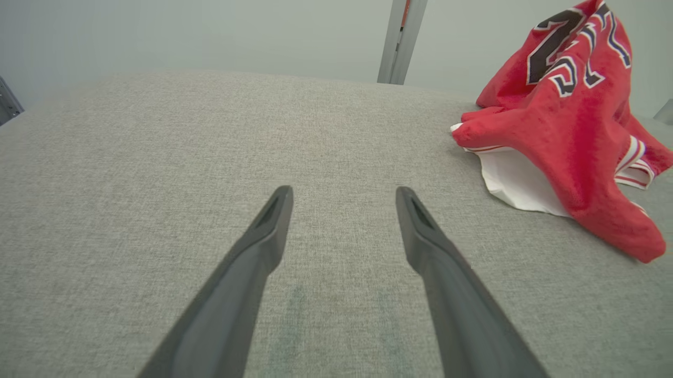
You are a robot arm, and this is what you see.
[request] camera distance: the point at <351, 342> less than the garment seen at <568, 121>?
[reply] yes
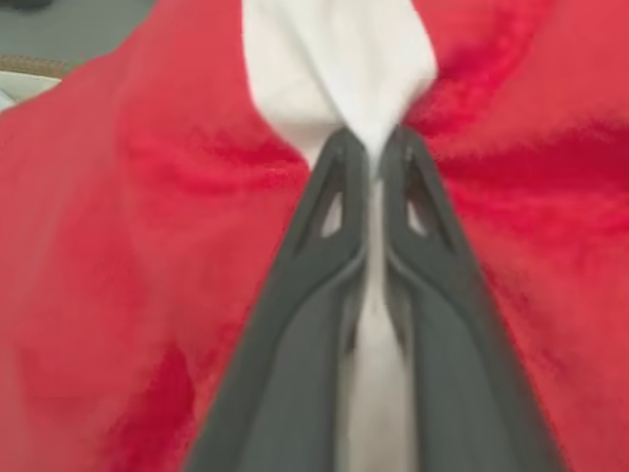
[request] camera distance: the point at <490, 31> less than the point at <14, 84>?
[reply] yes
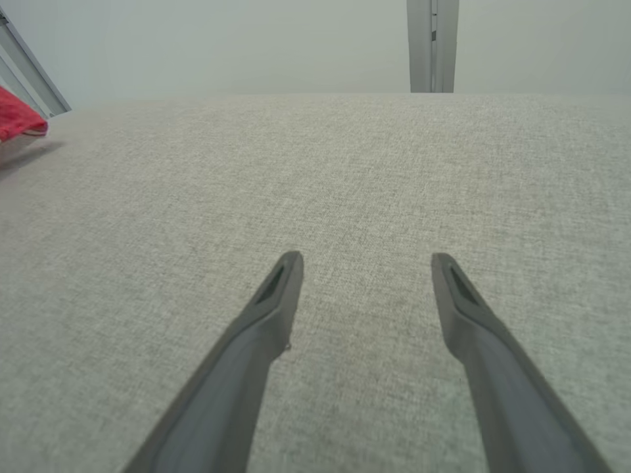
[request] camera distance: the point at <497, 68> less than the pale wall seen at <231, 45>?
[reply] yes
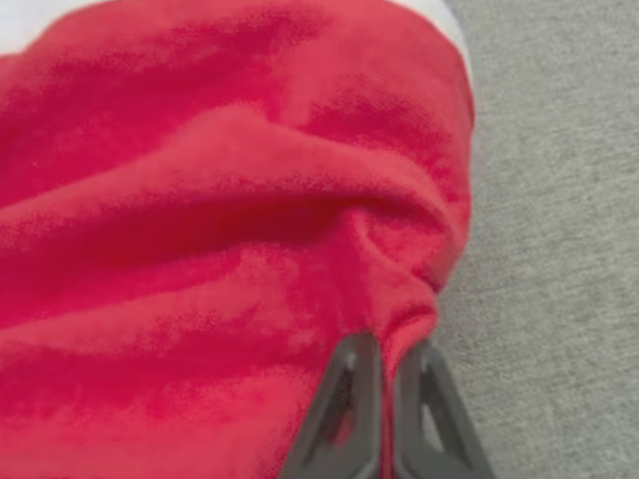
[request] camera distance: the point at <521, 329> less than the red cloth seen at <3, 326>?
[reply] no
